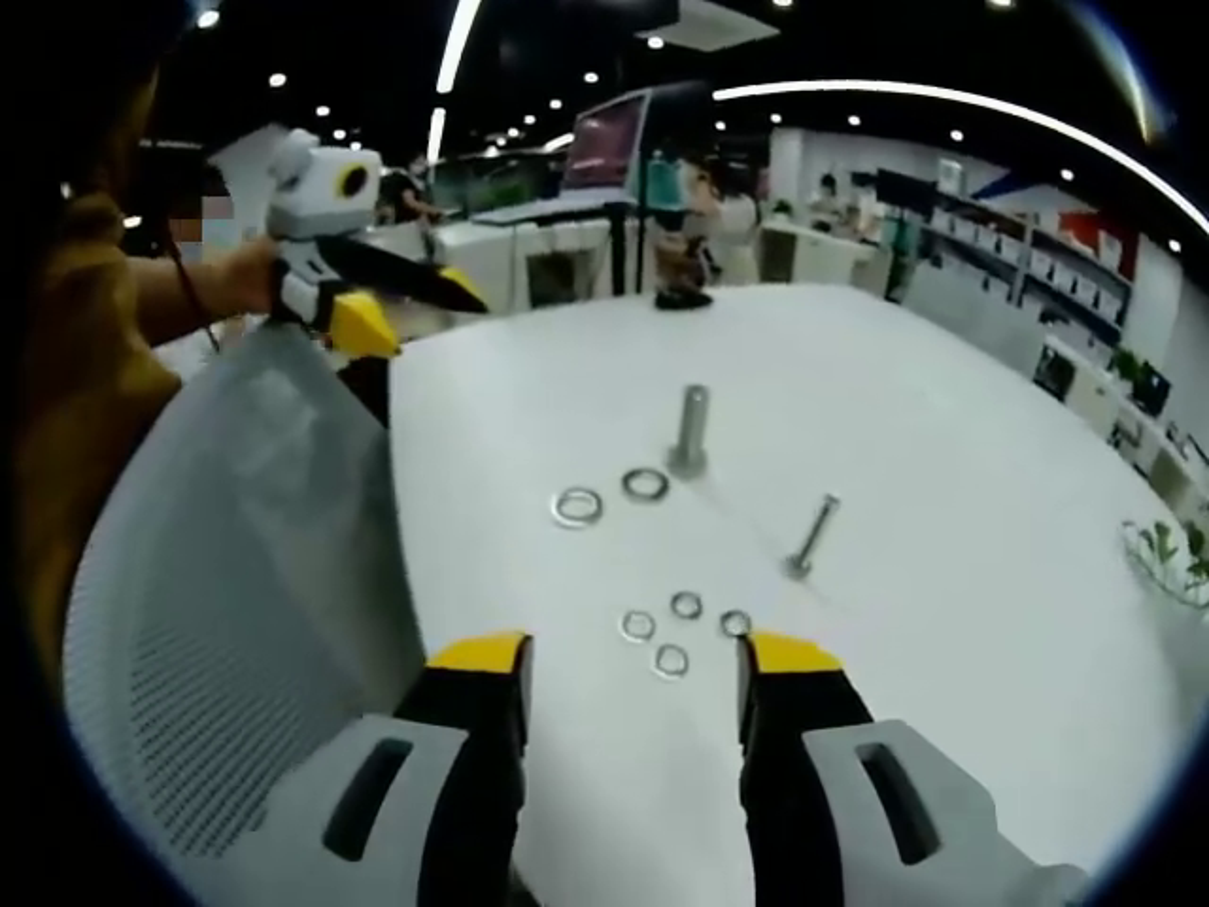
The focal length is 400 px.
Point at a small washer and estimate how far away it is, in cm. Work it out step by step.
Position in the image: (645, 482)
Endpoints: (622, 484), (669, 484)
Span in pixels = 669 − 622 = 47 px
Physical span ≈ 3.4 cm
Depth = focal length × physical span ÷ span in pixels = 400 × 3.4 ÷ 47 = 28.9 cm
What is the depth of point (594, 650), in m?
0.185
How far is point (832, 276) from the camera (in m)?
2.457
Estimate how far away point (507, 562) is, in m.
0.228
